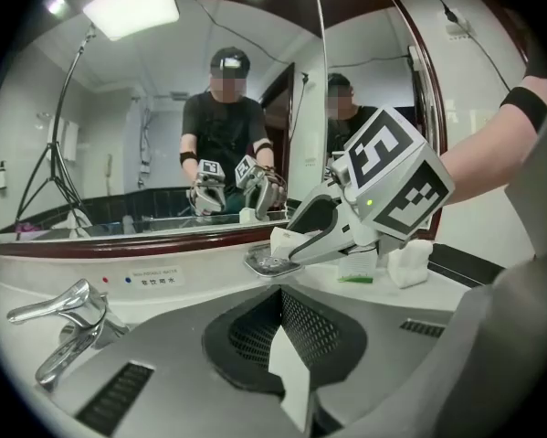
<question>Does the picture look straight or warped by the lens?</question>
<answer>Warped, like a fisheye view</answer>
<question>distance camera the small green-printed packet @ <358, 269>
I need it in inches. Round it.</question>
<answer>Around 11 in</answer>
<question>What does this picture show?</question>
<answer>It shows a person using hand-held grippers at a washroom counter in front of a mirror, seen from a camera on one of the grippers.</answer>
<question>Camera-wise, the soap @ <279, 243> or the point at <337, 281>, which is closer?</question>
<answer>The soap @ <279, 243></answer>
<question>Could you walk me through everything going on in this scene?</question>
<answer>A pale counter with a silver faucet runs below a large wood-framed mirror, and a gripper with black-and-white square markers reaches over a small dish while holding something white. A green-printed packet and a crumpled white item sit nearby on the counter. The mirror reflects a person in a black T-shirt holding two marked grippers, with a tripod stand off to the side.</answer>
